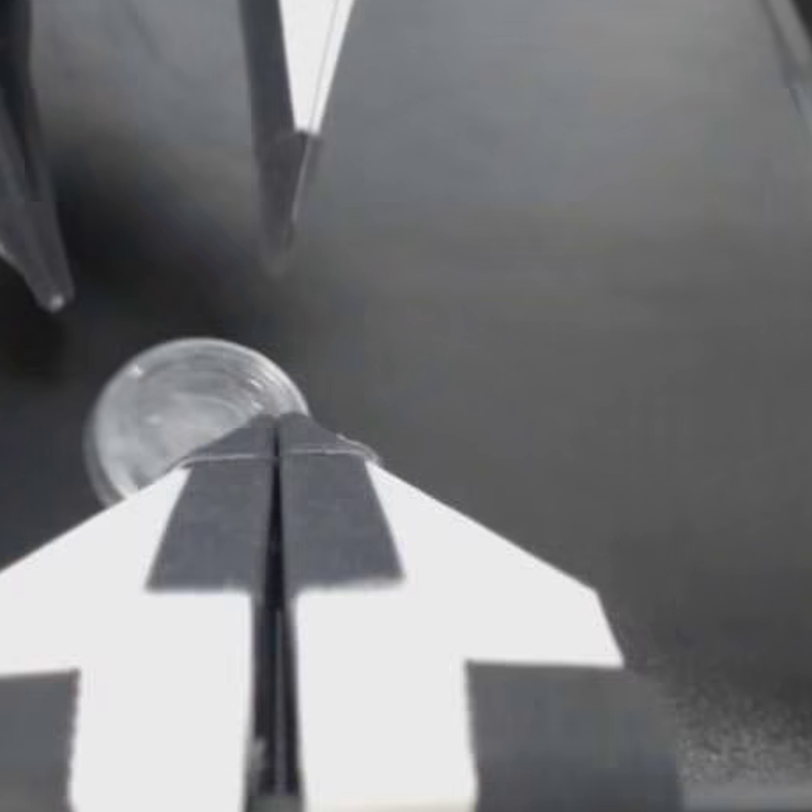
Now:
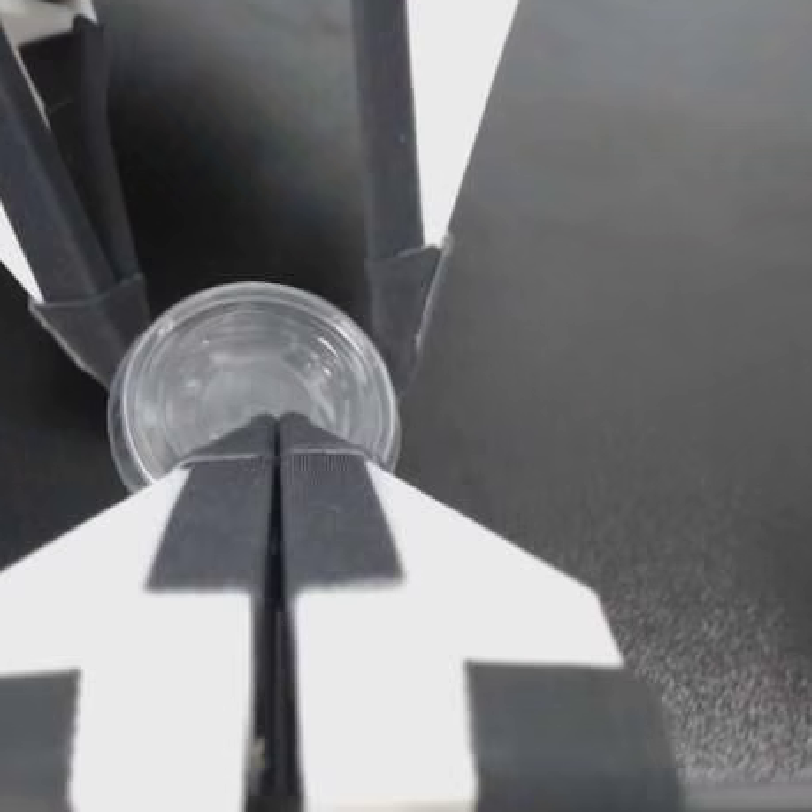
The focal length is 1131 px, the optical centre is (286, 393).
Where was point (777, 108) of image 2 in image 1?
[624, 211]
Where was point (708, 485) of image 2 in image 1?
[565, 508]
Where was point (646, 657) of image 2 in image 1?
hidden
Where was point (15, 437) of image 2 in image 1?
[9, 469]
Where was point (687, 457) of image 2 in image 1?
[548, 485]
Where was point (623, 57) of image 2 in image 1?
[500, 171]
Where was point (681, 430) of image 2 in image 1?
[544, 465]
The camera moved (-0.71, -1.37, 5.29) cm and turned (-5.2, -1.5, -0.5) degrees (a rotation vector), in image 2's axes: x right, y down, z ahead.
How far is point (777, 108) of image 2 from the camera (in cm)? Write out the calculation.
Same point in image 1: (624, 211)
Lens distortion: small
Corrected for the turn = (624, 211) rotated by (5.2, 1.5, 0.5) degrees = (665, 105)
Parallax in x = 665 - 777 = -112 px
Pixels from centre = 665 - 286 = 379 px
Depth = (focal length · move right - pixels from centre · move ahead) / parallax = (1131 · (-0.71) - 379 · 5.29) / (-112) = (-803.01 - 2004.91) / (-112) = -2807.92 / (-112) = 25.1 cm
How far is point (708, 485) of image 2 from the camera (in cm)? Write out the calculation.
Same point in image 1: (565, 508)
Lens distortion: small
Corrected for the turn = (565, 508) rotated by (5.2, 1.5, 0.5) degrees = (595, 408)
Parallax in x = 595 - 708 = -113 px
Pixels from centre = 595 - 286 = 309 px
Depth = (focal length · move right - pixels from centre · move ahead) / parallax = (1131 · (-0.71) - 309 · 5.29) / (-113) = (-803.01 - 1634.61) / (-113) = -2437.62 / (-113) = 21.6 cm
